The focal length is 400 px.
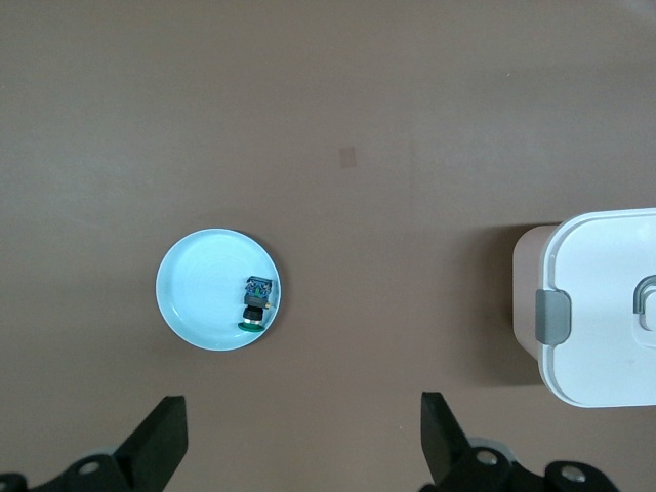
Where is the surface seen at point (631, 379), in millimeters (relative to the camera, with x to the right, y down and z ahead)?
(357, 154, 468)

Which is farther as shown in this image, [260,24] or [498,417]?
[498,417]

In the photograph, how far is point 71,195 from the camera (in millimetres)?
591

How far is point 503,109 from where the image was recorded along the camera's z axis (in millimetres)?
583

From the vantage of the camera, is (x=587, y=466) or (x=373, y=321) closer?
(x=587, y=466)

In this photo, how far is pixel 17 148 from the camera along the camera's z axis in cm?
58.2

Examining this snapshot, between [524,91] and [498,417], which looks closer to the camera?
[524,91]

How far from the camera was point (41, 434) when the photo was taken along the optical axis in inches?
24.73

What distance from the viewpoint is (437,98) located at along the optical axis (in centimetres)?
58.1

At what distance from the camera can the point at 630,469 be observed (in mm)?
643

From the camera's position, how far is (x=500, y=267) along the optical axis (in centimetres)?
60.7

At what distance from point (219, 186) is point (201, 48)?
0.198m

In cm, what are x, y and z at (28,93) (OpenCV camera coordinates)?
(-44.2, -22.8, 57.5)

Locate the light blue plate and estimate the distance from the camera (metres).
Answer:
(219, 286), 0.604 metres

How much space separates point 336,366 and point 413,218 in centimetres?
25.7

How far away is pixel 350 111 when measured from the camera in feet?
1.908

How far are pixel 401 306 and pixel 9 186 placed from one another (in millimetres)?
616

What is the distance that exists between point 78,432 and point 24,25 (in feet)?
2.021
